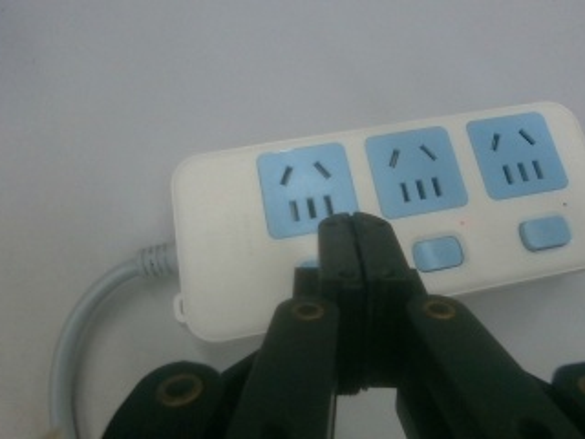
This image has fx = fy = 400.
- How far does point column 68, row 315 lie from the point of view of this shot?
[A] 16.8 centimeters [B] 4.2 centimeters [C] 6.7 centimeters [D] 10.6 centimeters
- [A] 16.8 centimeters
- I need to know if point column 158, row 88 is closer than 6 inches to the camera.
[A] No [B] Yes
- [A] No
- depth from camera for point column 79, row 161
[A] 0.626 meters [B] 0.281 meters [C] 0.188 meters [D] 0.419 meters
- [C] 0.188 meters
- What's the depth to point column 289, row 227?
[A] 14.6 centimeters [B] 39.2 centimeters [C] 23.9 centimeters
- [A] 14.6 centimeters
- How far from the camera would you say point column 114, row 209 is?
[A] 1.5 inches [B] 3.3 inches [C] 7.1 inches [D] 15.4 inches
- [C] 7.1 inches
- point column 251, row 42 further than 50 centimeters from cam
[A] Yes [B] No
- [B] No
